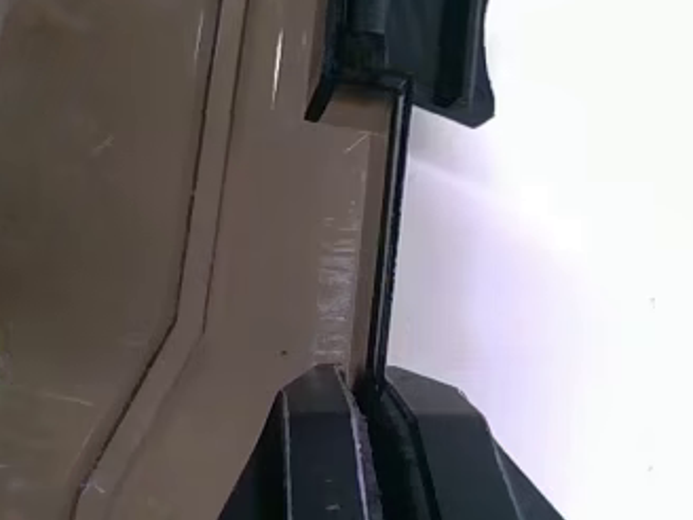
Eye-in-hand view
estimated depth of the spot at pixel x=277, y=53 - 5 in.
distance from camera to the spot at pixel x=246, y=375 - 5 in.
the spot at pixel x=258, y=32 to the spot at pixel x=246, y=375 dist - 2 in.
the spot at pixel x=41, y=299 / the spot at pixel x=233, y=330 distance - 1 in.
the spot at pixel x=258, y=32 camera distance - 5 in.
